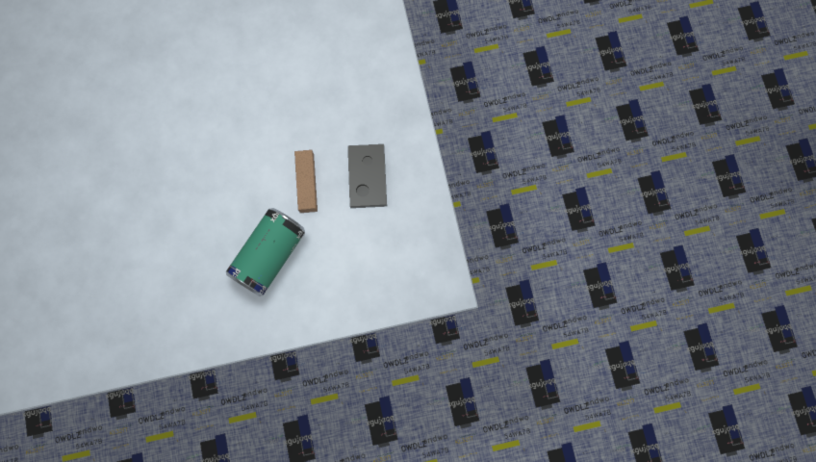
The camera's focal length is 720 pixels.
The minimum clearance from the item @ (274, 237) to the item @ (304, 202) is 2.0 centimeters.
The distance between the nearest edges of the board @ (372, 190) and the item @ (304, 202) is 5.2 centimeters.
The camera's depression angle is 78 degrees.
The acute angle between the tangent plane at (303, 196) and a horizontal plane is 0 degrees.
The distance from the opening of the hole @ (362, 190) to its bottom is 0.9 centimeters.
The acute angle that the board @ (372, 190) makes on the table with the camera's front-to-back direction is 3 degrees.
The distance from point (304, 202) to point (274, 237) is 8.3 centimeters.
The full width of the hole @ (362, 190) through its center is 2.1 centimeters.
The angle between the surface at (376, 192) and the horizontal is 0 degrees.
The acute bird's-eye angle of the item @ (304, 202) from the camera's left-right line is 85 degrees.
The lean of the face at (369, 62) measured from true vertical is 90 degrees.
